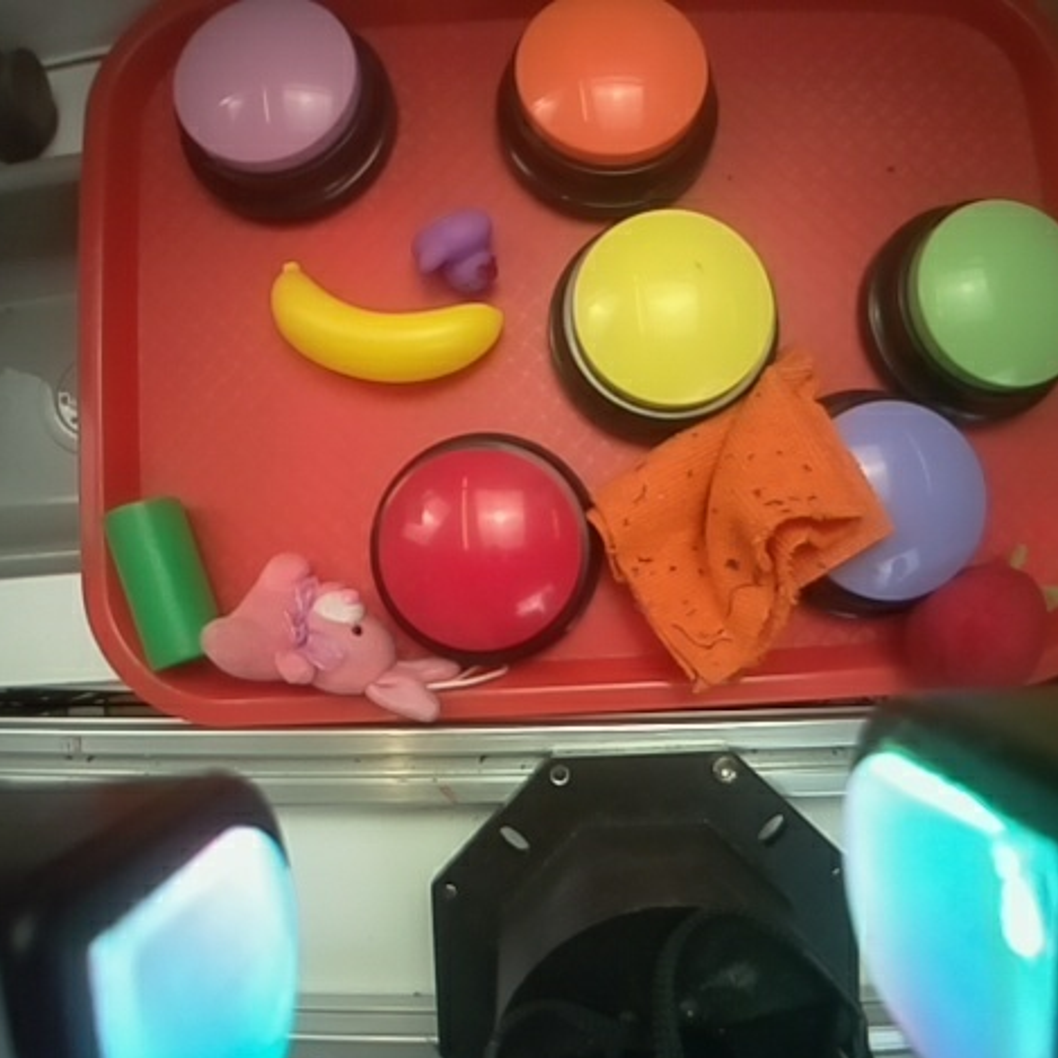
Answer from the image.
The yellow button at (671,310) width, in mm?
I'd put it at 78 mm.

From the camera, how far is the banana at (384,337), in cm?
Approximately 27.1 cm.

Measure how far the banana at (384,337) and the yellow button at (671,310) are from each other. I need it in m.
That's roughly 0.105 m.

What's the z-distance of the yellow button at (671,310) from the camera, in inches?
10.4 in from the camera.

